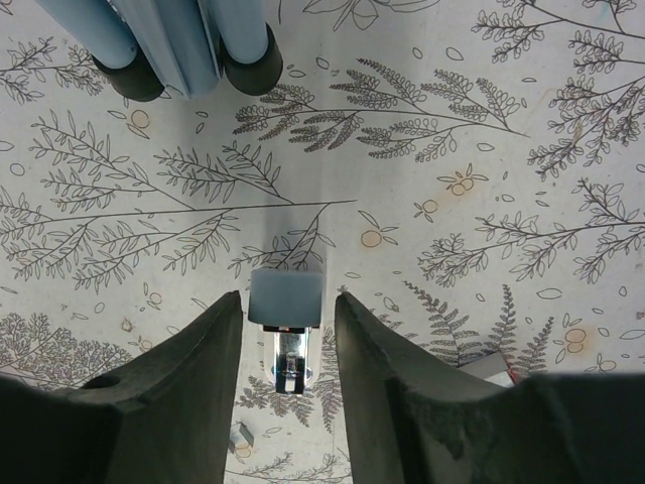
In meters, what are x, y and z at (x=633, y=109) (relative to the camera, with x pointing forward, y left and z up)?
(0.169, -0.114, 0.049)

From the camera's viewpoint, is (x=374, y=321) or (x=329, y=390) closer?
(x=374, y=321)

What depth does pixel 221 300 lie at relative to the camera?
12.9 centimetres

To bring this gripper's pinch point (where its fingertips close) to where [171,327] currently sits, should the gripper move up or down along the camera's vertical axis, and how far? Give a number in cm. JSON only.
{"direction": "down", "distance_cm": 2.2}

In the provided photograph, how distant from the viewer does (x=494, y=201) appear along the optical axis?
183mm

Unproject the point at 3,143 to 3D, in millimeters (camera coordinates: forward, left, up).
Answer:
(174, 136, 42)

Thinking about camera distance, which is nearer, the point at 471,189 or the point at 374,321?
the point at 374,321

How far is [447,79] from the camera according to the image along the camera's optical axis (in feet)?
0.54

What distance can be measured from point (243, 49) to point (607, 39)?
0.13 metres

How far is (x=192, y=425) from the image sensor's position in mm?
74

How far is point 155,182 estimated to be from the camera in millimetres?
181

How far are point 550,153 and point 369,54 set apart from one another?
0.263 feet

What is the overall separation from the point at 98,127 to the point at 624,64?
0.20 metres

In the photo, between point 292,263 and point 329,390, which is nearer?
point 292,263

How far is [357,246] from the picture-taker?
0.19 meters

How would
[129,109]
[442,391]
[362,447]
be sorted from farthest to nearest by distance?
1. [129,109]
2. [362,447]
3. [442,391]

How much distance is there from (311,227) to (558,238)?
103 millimetres

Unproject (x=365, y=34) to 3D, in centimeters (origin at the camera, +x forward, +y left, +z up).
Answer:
(15.9, -1.5, 7.5)

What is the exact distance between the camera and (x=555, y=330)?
0.21 m

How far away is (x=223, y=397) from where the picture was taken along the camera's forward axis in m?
0.10

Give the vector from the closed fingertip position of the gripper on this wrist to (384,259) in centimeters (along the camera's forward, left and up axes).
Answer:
(4.5, -3.9, 1.2)

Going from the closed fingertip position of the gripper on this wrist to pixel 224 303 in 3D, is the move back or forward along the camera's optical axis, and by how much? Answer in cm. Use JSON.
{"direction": "back", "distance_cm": 1.9}

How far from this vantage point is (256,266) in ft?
0.64

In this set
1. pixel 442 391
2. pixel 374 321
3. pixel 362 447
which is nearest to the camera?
pixel 442 391

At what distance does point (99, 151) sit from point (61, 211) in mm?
35

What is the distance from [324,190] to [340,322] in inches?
2.47

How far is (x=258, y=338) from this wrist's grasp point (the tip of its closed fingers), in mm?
70
